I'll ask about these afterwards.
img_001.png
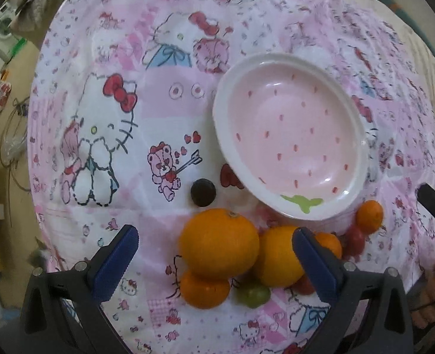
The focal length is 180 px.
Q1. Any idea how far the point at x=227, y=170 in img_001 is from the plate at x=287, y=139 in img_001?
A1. 8.0 centimetres

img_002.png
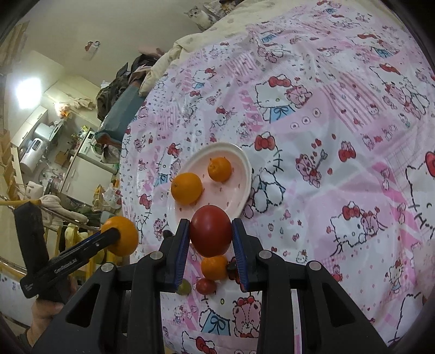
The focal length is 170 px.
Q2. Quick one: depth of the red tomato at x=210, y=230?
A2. 10.6 centimetres

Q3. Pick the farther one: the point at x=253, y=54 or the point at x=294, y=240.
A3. The point at x=253, y=54

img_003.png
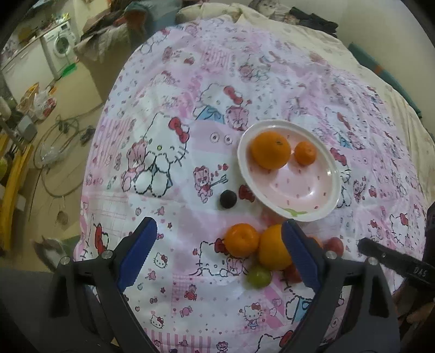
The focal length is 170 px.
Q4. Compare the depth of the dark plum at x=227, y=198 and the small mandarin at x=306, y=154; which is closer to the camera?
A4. The dark plum

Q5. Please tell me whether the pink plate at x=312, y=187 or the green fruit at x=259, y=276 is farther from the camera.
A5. The pink plate

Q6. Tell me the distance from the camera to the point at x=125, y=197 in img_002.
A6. 53.3 centimetres

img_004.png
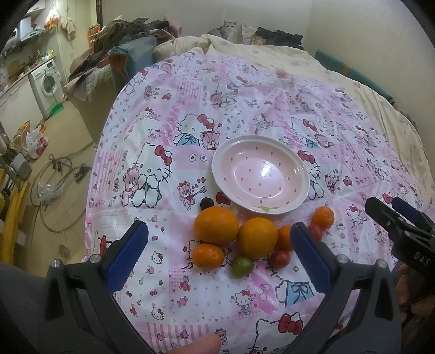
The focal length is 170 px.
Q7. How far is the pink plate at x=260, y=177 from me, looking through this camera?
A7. 33.5 centimetres

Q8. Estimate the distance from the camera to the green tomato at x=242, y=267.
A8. 20.5 centimetres

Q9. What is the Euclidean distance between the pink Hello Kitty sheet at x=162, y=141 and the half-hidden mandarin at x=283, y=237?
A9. 29.2 centimetres

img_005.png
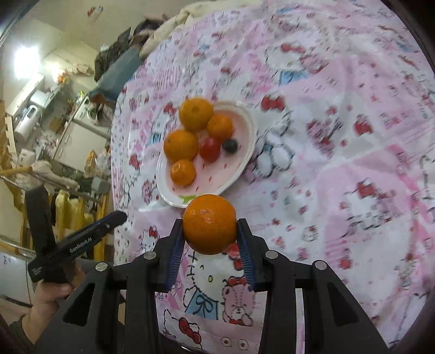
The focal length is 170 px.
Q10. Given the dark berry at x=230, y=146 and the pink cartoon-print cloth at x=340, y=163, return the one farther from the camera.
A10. The dark berry

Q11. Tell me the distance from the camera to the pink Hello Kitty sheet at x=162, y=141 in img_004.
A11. 33.5 centimetres

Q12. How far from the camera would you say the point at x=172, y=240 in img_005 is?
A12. 9.4 centimetres

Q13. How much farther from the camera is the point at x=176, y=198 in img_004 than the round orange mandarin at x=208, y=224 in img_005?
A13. 16.6 centimetres

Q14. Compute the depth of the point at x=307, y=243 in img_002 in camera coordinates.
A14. 16.5 centimetres

